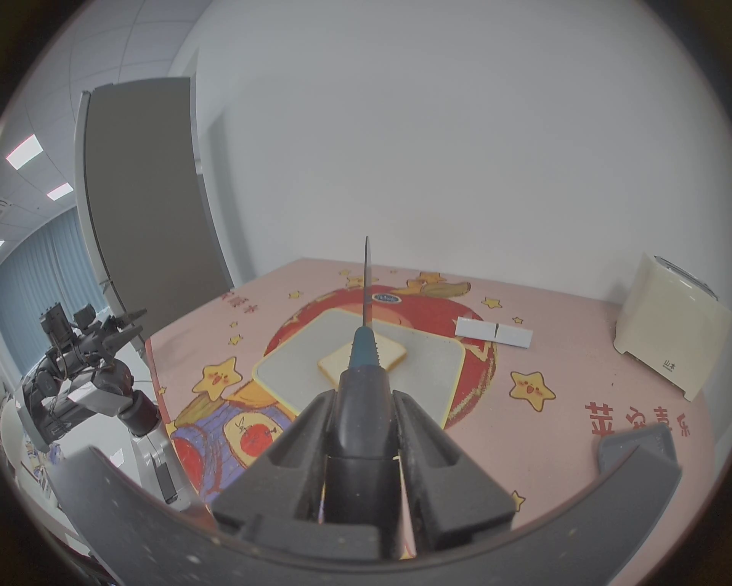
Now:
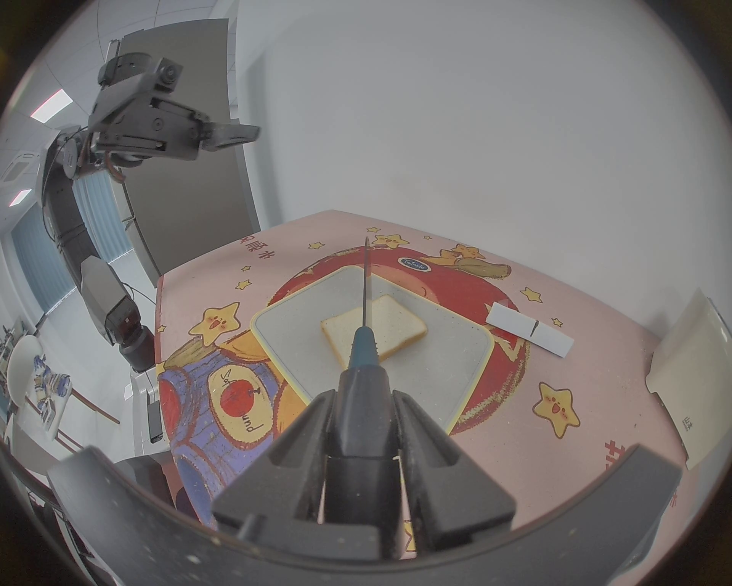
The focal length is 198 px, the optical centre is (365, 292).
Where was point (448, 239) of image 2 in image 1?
[411, 269]
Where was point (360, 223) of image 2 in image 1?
[331, 267]
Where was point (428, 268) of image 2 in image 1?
[399, 299]
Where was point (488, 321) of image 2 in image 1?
[457, 333]
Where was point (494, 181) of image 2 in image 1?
[441, 213]
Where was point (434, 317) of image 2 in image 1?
[411, 340]
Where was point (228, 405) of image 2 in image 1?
[250, 448]
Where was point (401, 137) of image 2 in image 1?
[357, 186]
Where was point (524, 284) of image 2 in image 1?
[483, 295]
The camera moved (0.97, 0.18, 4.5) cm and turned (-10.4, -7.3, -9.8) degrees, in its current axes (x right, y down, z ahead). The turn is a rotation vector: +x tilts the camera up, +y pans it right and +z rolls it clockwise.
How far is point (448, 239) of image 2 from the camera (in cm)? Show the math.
Match in image 1: (411, 269)
Lens distortion: small
Corrected for the turn = (411, 269) rotated by (10.4, 7.3, 9.8) degrees = (447, 241)
Shift in y = 241 - 239 = 2 px, too small to triangulate
Depth by eye ≈ 44.7 cm
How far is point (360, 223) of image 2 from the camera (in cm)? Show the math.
Match in image 1: (331, 267)
Lens distortion: small
Corrected for the turn = (331, 267) rotated by (10.4, 7.3, 9.8) degrees = (364, 226)
Shift in x = 364 - 360 = 4 px, too small to triangulate
Depth by eye ≈ 54.1 cm
